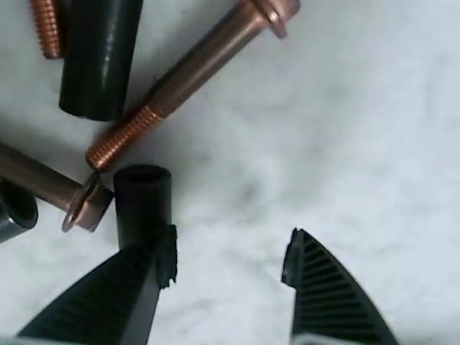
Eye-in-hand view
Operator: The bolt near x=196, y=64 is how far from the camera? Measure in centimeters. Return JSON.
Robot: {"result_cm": 10.3}
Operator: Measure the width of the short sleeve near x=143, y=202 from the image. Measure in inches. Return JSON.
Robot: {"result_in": 0.7}
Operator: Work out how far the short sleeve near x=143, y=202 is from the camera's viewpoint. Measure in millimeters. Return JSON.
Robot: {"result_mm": 114}
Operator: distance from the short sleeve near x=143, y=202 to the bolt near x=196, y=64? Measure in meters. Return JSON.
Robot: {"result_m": 0.042}
